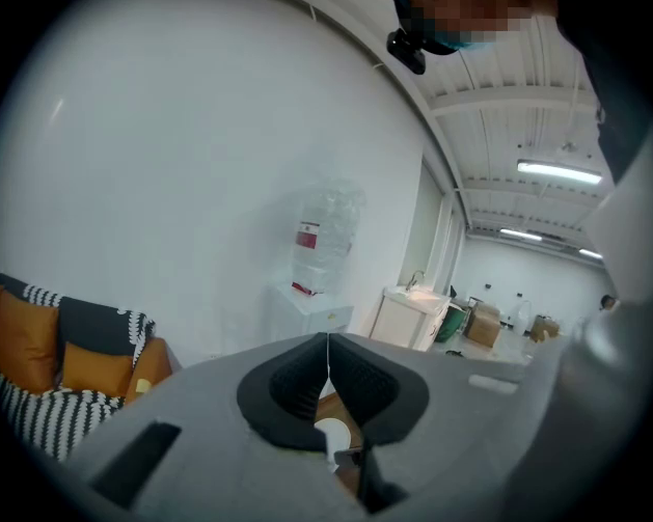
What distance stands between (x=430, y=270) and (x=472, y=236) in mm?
3101

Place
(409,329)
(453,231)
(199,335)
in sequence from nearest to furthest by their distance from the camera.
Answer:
1. (199,335)
2. (409,329)
3. (453,231)

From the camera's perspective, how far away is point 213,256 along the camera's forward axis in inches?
22.92

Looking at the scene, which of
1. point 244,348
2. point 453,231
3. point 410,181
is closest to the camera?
point 244,348

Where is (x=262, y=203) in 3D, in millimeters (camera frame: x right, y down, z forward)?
(-288, -255, 650)

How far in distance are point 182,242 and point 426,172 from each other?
2837 millimetres

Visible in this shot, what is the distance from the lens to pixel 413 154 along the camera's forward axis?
1.319 metres

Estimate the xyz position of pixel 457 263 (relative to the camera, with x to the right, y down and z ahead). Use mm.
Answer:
(4124, 83, 4112)

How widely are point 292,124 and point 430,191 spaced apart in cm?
244.4

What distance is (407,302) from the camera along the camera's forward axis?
4.101 ft

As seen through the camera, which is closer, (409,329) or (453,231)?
(409,329)

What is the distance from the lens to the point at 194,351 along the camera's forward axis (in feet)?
1.933

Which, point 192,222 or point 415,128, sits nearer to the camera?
point 192,222

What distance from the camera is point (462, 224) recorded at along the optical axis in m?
3.719

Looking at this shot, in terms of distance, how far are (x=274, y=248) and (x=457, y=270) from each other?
5.666 metres

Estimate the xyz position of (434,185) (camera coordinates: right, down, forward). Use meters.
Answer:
(1.874, -1.312, 2.242)

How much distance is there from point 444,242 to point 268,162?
3.256 m

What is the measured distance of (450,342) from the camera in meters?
2.166

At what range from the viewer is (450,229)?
10.383 ft

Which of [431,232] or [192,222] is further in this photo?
[431,232]

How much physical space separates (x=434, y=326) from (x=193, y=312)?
185.1 cm

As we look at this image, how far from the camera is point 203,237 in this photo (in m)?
0.543

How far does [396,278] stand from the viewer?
154.6cm
